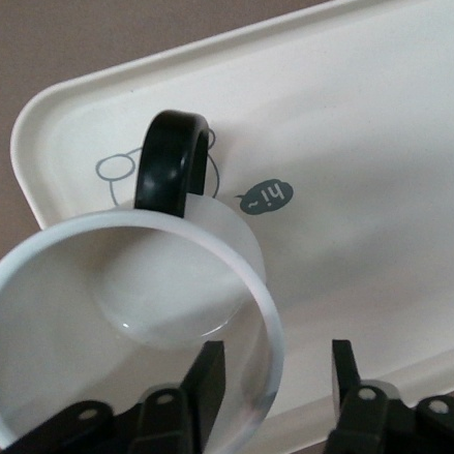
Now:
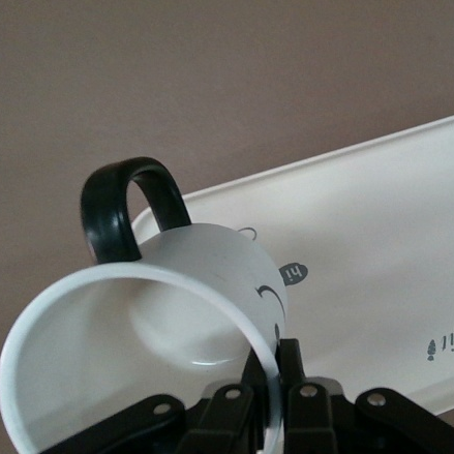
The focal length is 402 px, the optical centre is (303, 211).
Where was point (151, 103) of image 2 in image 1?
out of view
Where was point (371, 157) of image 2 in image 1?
[385, 19]
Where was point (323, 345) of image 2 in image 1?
[316, 295]
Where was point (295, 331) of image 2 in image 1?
[274, 275]
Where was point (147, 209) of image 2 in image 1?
[44, 97]
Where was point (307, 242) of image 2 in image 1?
[291, 148]
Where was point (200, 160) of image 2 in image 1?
[122, 22]
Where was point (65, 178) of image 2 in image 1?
out of view
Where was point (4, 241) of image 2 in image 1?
out of view
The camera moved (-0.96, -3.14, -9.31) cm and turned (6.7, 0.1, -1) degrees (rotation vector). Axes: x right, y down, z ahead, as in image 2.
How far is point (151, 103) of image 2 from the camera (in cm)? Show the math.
Match in image 1: out of view, so can't triangulate
Estimated depth: about 28.1 cm
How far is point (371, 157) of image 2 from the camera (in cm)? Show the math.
Match in image 1: (385, 19)
Lens distortion: small
Corrected for the turn = (385, 19) rotated by (-6.7, -0.1, 1) degrees = (383, 75)
Disparity in y = 75 - 157 = -82 px
Pixels from centre = 75 - 211 = -136 px
Depth = (focal length * move down - pixels from centre * move ahead) / disparity = (402 * (-3.14) - (-136) * (-9.31)) / (-82) = (-1262.28 - 1266.16) / (-82) = -2528.44 / (-82) = 30.8 cm
